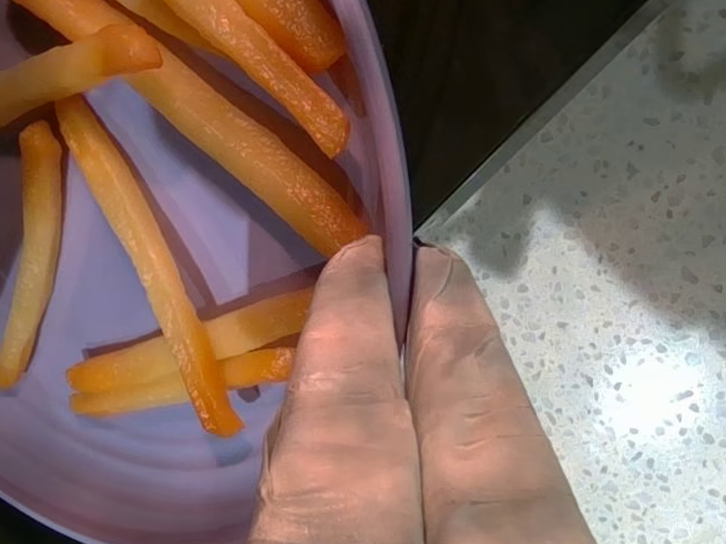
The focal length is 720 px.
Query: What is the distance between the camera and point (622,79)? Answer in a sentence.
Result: Point (622,79) is at a depth of 19.2 centimeters.
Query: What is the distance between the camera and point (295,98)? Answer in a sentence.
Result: Point (295,98) is at a depth of 14.0 centimeters.
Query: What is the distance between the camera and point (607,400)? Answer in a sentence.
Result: Point (607,400) is at a depth of 22.4 centimeters.
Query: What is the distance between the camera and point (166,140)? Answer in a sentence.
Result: Point (166,140) is at a depth of 17.9 centimeters.
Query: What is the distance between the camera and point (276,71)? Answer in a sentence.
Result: Point (276,71) is at a depth of 14.0 centimeters.
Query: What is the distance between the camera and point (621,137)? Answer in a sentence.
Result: Point (621,137) is at a depth of 19.6 centimeters.
